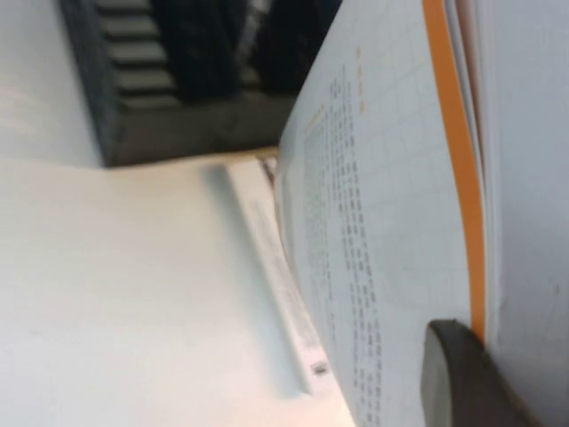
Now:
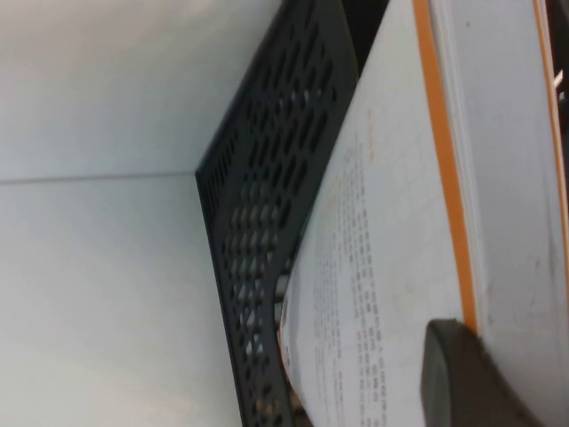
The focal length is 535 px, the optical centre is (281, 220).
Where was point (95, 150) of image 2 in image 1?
out of view
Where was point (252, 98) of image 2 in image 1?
out of view
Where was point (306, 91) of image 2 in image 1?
out of view
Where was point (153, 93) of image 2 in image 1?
out of view
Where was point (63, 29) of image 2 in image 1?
out of view
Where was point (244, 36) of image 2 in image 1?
out of view
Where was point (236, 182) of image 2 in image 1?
out of view
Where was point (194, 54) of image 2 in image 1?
out of view
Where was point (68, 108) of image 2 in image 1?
out of view
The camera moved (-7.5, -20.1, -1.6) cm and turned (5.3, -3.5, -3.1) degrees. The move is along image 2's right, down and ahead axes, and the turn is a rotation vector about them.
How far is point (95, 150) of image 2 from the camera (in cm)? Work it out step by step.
In image 1: out of view, so can't triangulate
Depth by eye ≈ 41.3 cm
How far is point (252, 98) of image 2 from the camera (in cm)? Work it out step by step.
In image 1: out of view, so can't triangulate
Depth by eye ≈ 35.2 cm
